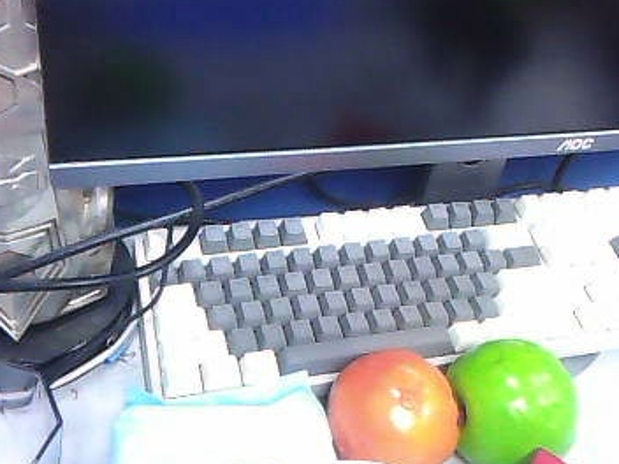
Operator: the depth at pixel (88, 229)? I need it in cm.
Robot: 48.4 cm
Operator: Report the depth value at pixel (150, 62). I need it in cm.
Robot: 36.1 cm
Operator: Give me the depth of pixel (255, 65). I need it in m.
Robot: 0.378 m
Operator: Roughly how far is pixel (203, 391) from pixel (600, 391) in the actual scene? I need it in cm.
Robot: 27.0 cm
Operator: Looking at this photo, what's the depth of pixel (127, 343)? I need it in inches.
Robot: 20.9 in
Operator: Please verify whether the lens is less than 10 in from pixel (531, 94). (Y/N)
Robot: N
